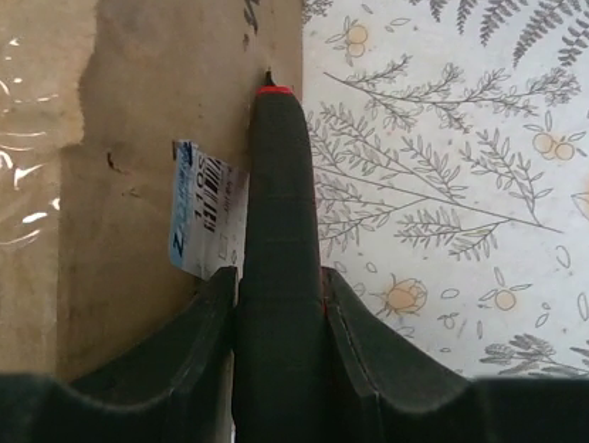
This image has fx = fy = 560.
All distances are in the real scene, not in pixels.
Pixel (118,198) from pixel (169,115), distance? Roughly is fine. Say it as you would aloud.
Twenty-nine millimetres.
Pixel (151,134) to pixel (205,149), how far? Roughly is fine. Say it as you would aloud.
Thirty millimetres.
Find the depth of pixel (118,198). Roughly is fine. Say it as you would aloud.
One hundred four millimetres.
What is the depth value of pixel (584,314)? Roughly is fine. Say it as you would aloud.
Two hundred sixty-one millimetres.
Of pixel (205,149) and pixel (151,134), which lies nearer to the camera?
Pixel (151,134).
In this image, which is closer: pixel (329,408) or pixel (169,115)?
Pixel (329,408).
